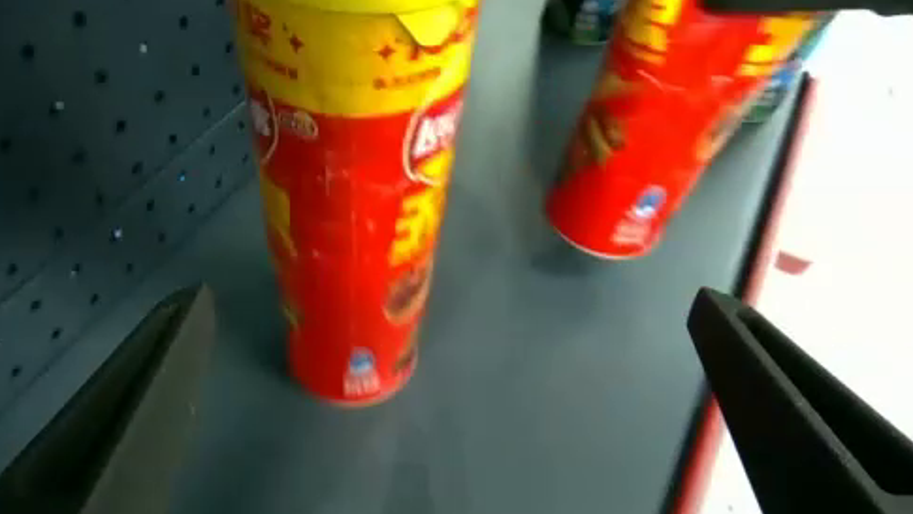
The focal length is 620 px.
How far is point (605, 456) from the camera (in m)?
0.284
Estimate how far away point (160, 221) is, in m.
0.323
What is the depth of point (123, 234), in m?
0.304
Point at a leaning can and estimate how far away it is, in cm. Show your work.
Pixel: (665, 127)
Endpoints: (606, 61), (721, 146)
Span in the image = sqrt((721 - 606)**2 + (146 - 61)**2) = 143 px
Physical span ~ 6.5 cm
Depth = focal length * physical span / span in the image = 620 * 6.5 / 143 = 28.2 cm
